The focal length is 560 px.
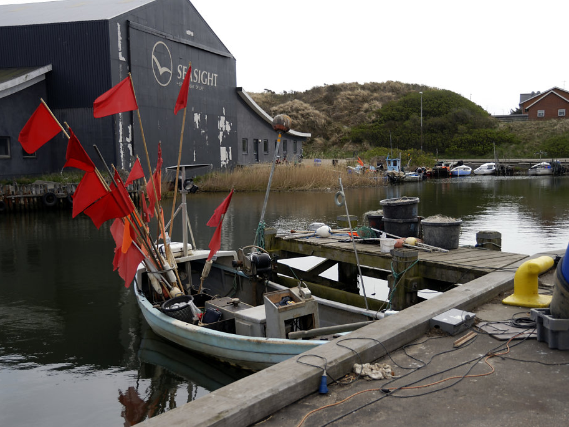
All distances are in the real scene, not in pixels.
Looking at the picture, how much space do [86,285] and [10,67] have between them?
21.6 meters

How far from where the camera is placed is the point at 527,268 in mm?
6706

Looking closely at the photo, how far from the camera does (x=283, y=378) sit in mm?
4406

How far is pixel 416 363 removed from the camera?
200 inches

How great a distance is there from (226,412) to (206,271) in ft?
20.0

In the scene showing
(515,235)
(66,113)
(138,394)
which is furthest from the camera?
(66,113)

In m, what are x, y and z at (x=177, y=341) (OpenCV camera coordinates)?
(-1.64, 1.98, 8.65)

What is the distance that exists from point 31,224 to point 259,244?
14240mm

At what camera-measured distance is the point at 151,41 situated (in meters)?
31.1

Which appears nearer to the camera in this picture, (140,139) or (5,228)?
(5,228)

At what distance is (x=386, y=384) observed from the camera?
4617 mm

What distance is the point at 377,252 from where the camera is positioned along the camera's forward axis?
998 cm

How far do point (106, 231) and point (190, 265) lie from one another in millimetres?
11422

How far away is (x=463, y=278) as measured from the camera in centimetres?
867

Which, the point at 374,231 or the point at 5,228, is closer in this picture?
the point at 374,231

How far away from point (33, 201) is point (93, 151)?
478 cm

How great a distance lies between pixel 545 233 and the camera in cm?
1924

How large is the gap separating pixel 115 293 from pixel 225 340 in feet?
19.0

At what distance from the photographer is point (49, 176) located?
2849 cm

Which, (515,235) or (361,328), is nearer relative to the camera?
(361,328)

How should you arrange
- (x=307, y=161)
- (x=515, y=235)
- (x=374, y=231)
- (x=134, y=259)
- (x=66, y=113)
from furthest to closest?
(x=307, y=161) → (x=66, y=113) → (x=515, y=235) → (x=374, y=231) → (x=134, y=259)

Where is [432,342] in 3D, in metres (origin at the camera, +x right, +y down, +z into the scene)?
(1.48, 1.29, 5.59)

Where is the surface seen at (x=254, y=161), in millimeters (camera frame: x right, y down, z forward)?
(-2302, -4032, 43167)
